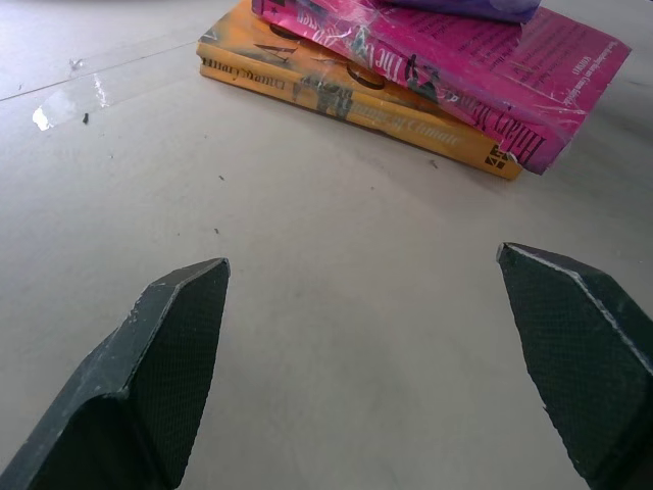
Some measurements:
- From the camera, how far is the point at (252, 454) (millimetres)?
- 106 mm.
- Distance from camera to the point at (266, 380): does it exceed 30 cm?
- No.
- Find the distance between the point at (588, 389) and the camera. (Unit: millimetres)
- 67 mm.
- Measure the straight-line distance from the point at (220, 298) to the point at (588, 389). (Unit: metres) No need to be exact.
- 0.08 m.
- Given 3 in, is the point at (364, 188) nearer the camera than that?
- No.
